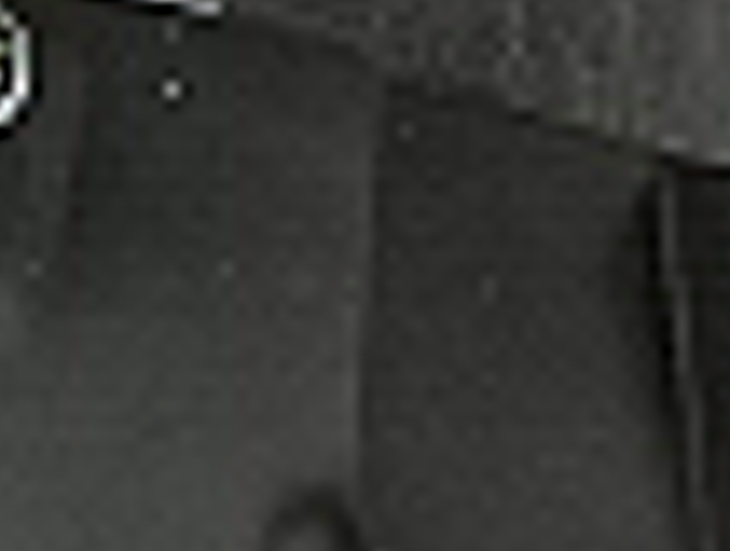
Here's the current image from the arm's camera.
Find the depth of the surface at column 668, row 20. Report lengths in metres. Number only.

0.939

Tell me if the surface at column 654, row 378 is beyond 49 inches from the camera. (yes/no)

No

